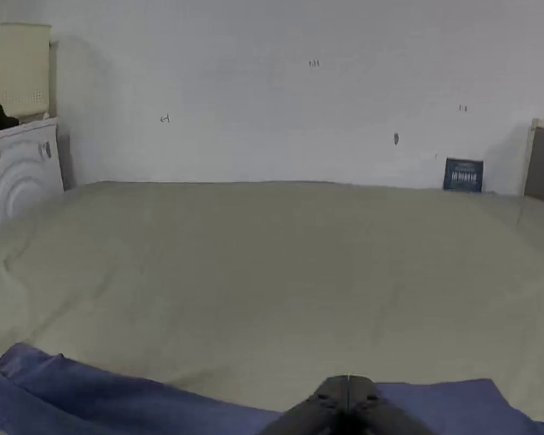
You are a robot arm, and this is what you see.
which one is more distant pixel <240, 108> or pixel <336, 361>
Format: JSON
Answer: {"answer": "pixel <240, 108>"}
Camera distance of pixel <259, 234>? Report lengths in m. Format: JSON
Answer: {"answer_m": 0.689}
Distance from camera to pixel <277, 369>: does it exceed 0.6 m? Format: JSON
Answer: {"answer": false}
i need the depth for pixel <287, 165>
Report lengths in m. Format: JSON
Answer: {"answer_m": 1.250}
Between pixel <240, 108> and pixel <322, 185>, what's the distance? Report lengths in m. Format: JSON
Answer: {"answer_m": 0.464}
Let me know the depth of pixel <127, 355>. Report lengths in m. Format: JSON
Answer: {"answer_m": 0.350}
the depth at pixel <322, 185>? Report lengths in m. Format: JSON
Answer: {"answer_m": 1.121}
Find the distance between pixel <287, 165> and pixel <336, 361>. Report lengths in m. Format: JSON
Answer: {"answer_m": 0.999}
